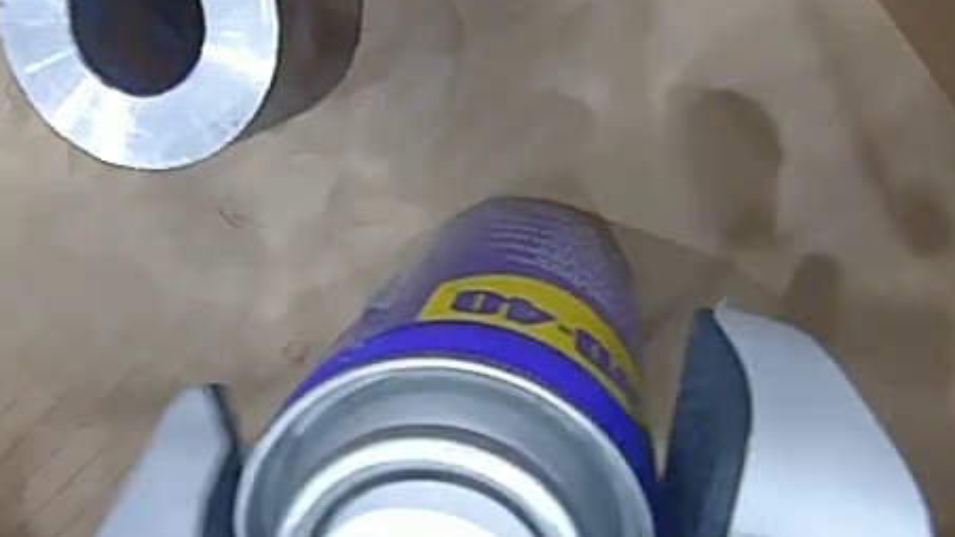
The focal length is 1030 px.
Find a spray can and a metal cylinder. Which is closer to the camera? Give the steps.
Spray can: at (444, 521), depth ≈ 8.9 cm
Metal cylinder: at (161, 17), depth ≈ 14.5 cm
Compare the depths: 8.9 < 14.5
Closer: spray can
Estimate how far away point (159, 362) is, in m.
0.20
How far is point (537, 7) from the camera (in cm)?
17.3
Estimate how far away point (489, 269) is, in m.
0.12
